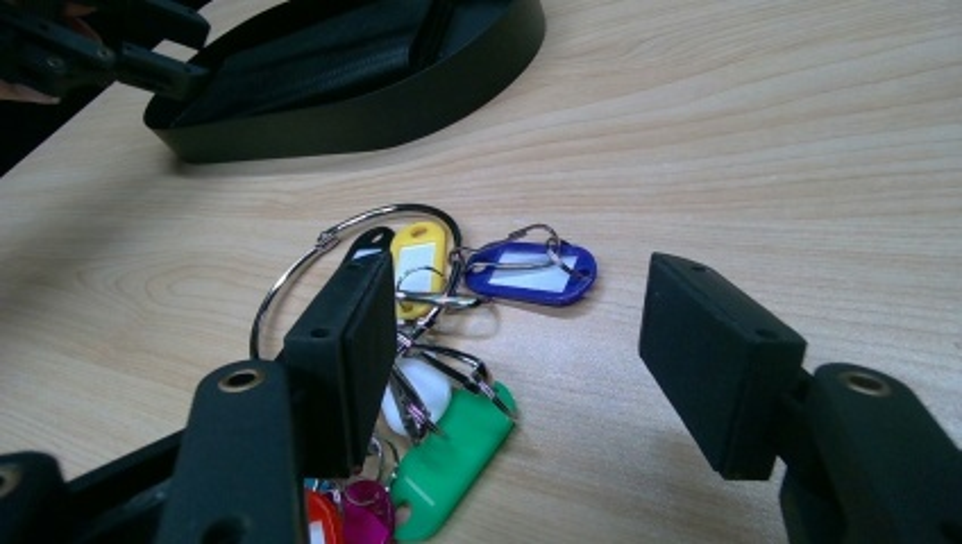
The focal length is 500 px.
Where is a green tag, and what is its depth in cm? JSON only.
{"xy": [439, 470], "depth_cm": 12.8}
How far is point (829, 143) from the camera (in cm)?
15.5
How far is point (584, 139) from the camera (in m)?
0.199
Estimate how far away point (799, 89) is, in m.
0.174
